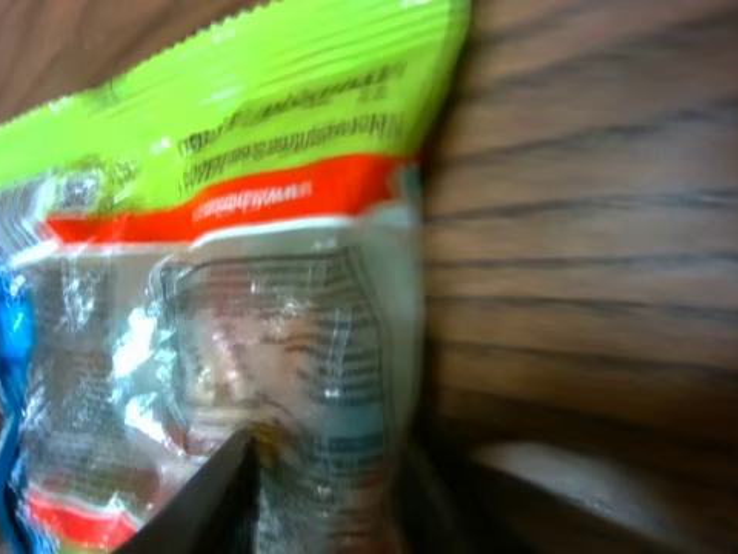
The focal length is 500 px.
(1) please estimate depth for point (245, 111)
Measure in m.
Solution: 0.09 meters, roughly.
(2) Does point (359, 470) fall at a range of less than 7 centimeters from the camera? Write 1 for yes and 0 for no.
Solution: 0
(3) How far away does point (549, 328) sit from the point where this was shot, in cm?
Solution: About 8 centimeters from the camera.
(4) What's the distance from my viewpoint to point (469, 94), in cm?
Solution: The camera is 8 centimeters from point (469, 94).
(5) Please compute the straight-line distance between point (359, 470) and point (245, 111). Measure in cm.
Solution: Roughly 7 centimeters in a straight line.
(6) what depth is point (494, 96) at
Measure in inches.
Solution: 3 inches, roughly.
